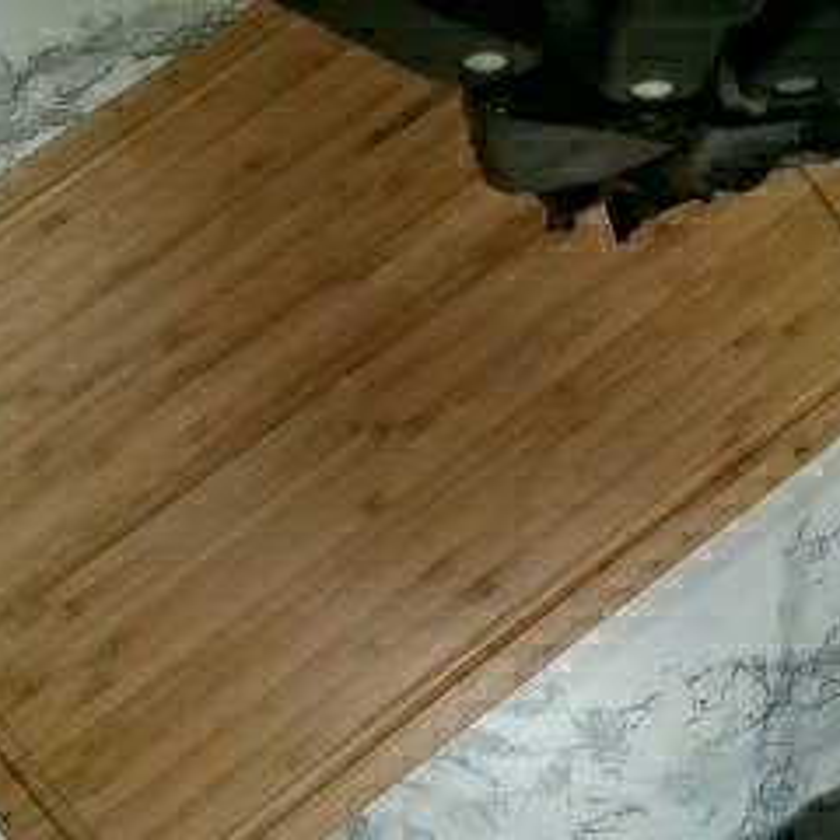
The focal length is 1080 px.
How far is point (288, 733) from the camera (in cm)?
40.5
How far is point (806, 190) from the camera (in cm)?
44.0
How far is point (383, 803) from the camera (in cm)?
40.4
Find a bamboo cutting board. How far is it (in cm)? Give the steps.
Position in the image: (348, 474)
Endpoints: (138, 85), (537, 664)
Size in the image = sqrt((537 - 138)^2 + (664 - 85)^2) = 703 px
Real size ≈ 29.2 cm
Distance = focal length * real size / size in the image = 1080 * 29.2 / 703 = 44.9 cm
